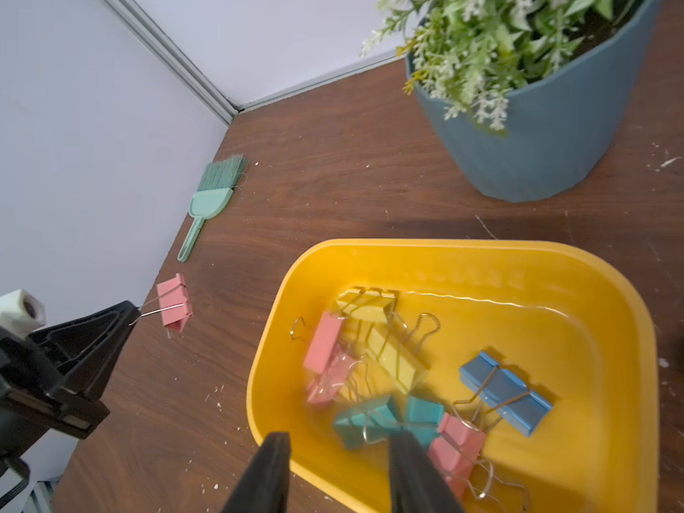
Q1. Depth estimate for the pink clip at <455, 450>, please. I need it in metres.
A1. The pink clip at <455, 450> sits about 0.210 m away.

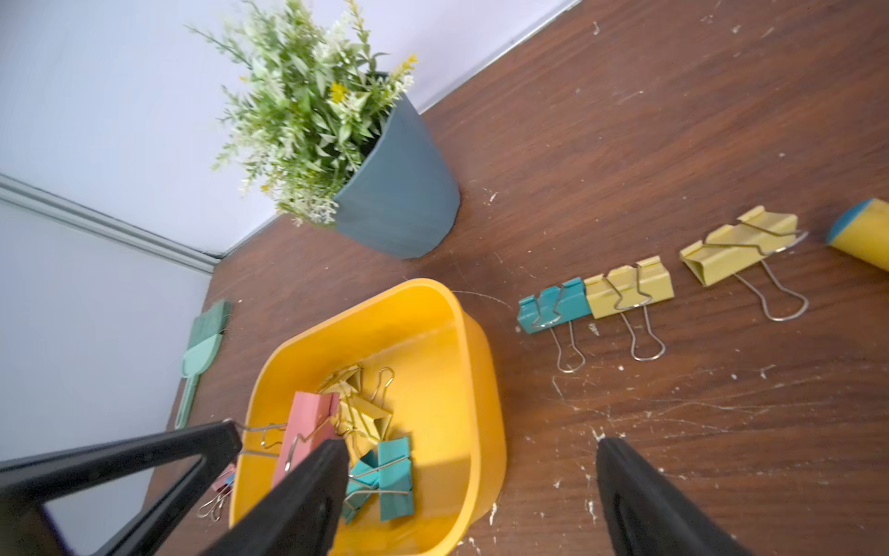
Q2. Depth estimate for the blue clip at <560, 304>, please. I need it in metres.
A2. The blue clip at <560, 304> sits about 0.227 m away.

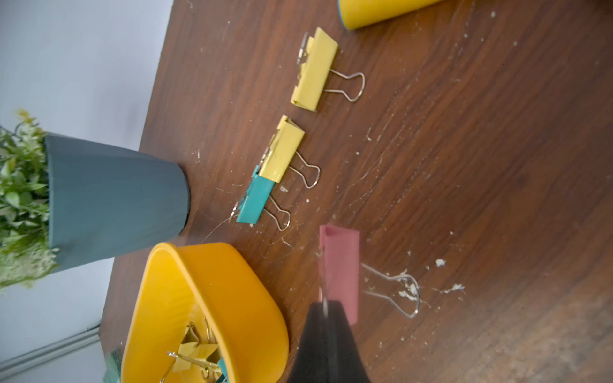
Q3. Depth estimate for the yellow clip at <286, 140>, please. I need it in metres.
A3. The yellow clip at <286, 140> sits about 0.184 m away.

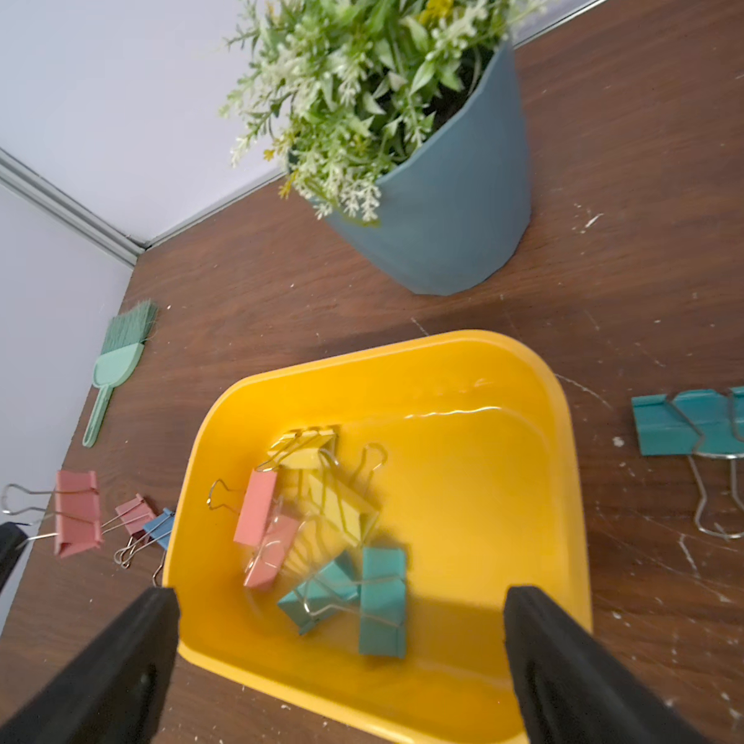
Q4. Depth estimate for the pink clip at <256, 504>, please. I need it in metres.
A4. The pink clip at <256, 504> sits about 0.311 m away.

